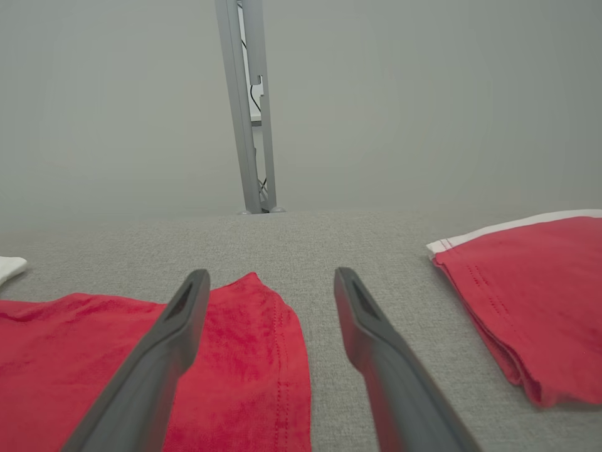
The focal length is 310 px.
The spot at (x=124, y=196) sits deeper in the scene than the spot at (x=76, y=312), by 43.1 cm.
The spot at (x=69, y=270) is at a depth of 26.7 cm.
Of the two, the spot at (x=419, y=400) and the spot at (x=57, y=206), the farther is the spot at (x=57, y=206).
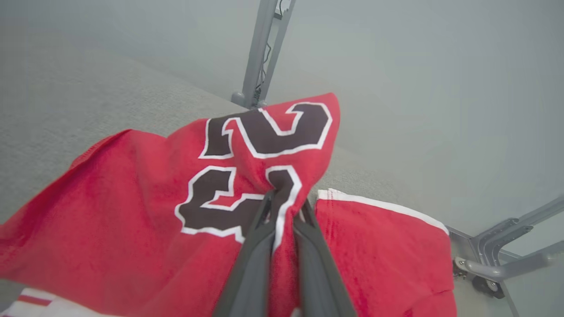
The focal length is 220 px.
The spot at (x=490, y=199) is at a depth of 65.4 cm.
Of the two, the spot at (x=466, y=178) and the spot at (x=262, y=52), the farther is the spot at (x=466, y=178).
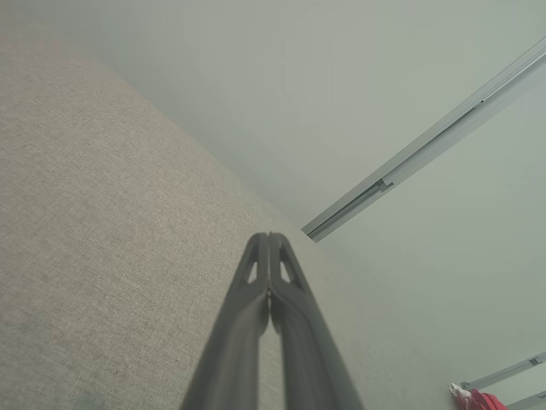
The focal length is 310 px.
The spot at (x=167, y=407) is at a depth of 16.6 cm.
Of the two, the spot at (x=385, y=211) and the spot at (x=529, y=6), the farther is the spot at (x=385, y=211).
